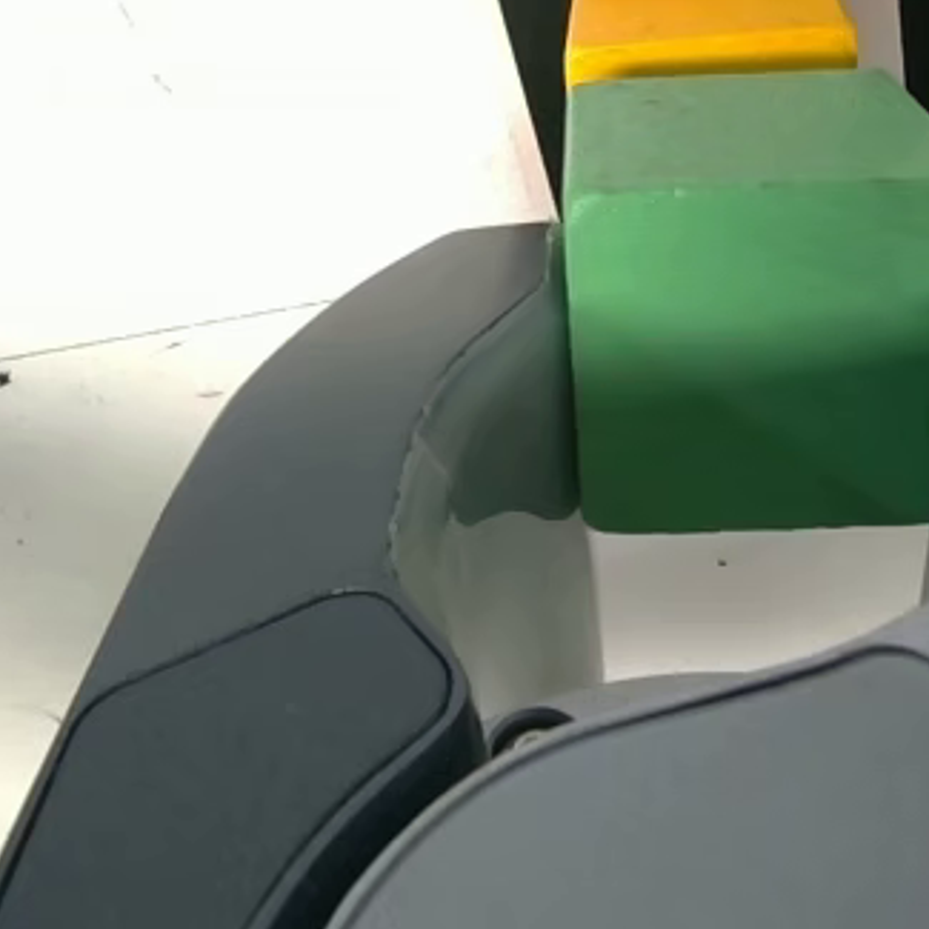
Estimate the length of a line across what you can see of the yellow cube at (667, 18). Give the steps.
Actual size ≈ 3.9 cm
Edge pixels: (568, 25), (842, 6)
Apparent size = √((842 - 568)² + (25 - 6)²) = 275 px
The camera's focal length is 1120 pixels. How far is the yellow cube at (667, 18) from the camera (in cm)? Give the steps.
Depth = focal length · actual size / apparent size = 1120 · 3.9 / 275 = 15.9 cm
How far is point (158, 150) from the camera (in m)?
0.25
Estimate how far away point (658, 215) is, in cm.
9.9
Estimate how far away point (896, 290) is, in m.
0.10
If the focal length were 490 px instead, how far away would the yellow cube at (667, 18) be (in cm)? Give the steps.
Depth = focal length · actual size / apparent size = 490 · 3.9 / 275 = 6.9 cm
